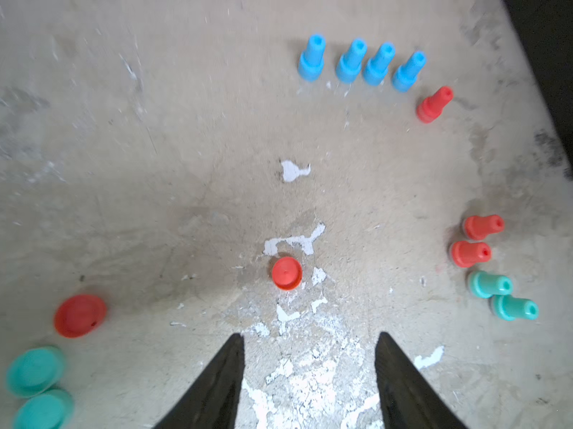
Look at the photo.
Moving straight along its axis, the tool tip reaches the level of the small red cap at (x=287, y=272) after 104 millimeters.
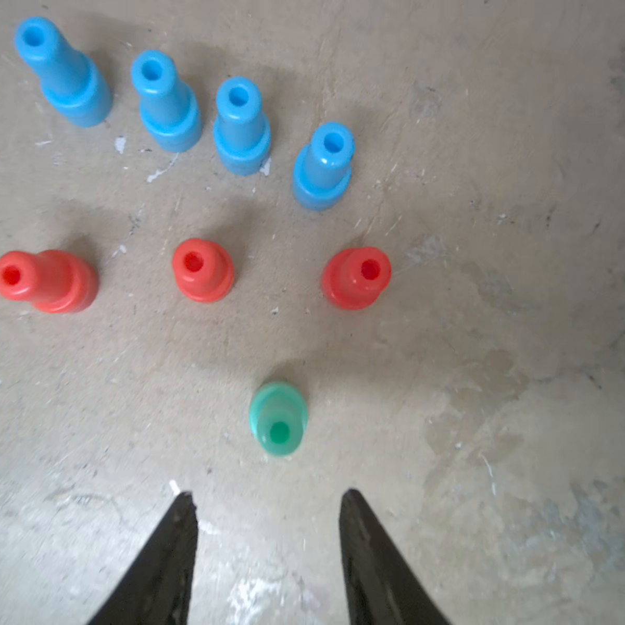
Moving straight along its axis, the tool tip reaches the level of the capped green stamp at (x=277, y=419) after 38 millimeters.
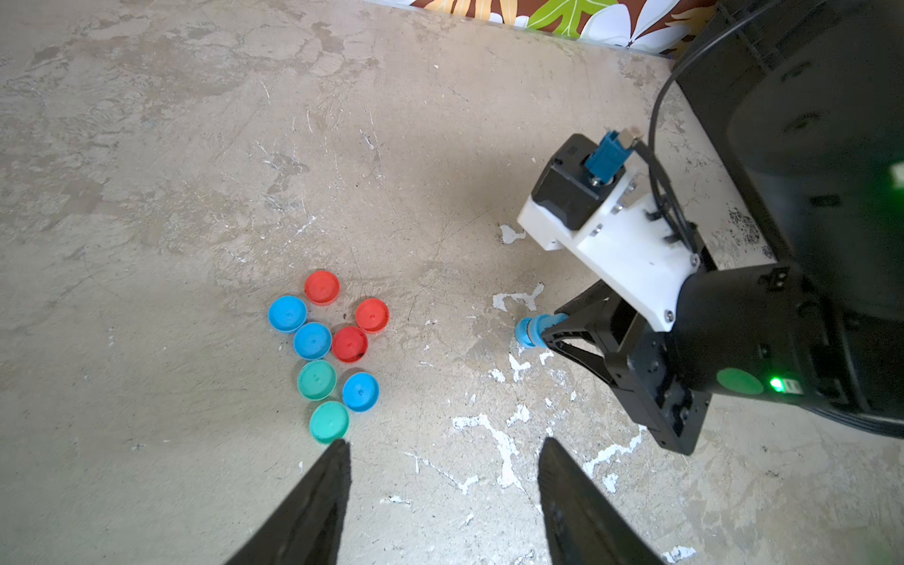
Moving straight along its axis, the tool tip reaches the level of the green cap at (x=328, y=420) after 93 millimeters.
